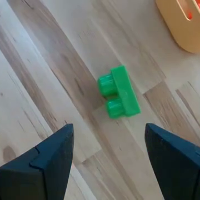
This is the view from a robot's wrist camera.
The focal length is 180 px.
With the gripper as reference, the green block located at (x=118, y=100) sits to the right.
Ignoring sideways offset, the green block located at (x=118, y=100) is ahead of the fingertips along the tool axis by 120 mm.
